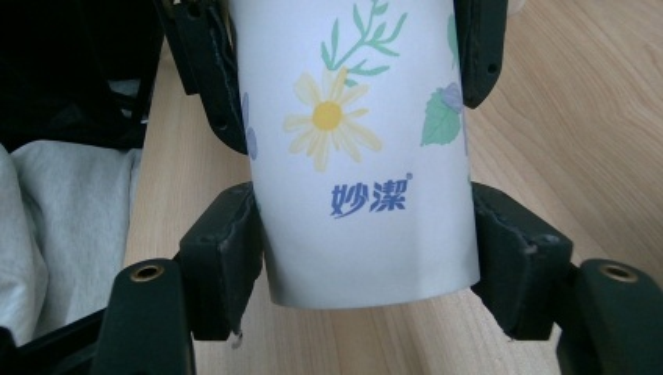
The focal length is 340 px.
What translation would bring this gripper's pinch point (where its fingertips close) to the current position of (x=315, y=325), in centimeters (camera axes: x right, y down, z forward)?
(-1.6, 6.0, 5.0)

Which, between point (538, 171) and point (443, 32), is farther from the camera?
point (538, 171)

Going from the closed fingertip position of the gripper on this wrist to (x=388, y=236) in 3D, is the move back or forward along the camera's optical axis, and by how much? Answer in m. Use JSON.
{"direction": "back", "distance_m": 0.043}

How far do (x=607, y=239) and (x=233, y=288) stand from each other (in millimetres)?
175

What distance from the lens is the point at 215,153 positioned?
23.6 cm

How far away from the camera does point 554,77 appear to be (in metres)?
0.219

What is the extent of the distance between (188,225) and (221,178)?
36 millimetres

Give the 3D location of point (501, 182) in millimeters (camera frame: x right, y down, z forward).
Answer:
(93, -3, 185)

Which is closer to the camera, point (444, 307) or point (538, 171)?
point (444, 307)

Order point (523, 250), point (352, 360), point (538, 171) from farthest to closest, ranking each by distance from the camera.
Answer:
point (538, 171) → point (352, 360) → point (523, 250)

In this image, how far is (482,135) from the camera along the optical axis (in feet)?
0.669

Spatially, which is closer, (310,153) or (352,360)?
(310,153)

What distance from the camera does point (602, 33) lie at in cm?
23.2

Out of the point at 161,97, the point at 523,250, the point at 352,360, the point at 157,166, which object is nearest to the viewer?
the point at 523,250

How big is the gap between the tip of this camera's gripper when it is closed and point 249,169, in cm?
12.9

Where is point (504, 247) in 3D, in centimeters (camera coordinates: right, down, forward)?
(3.7, 1.3, 7.2)

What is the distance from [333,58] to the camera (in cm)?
6.6

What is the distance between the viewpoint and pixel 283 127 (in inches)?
2.79

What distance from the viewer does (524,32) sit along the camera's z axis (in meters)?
0.247

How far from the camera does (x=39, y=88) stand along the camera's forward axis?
302 mm

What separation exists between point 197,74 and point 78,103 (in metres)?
0.314

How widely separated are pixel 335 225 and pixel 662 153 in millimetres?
205

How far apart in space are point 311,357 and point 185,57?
13.3 cm

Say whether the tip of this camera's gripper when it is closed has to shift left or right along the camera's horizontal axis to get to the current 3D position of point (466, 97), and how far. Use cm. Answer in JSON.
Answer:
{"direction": "right", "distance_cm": 3.3}

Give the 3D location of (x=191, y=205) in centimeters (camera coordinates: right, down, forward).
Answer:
(-8.8, 1.2, 21.5)

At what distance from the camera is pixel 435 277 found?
72mm

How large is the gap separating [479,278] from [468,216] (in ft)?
0.050
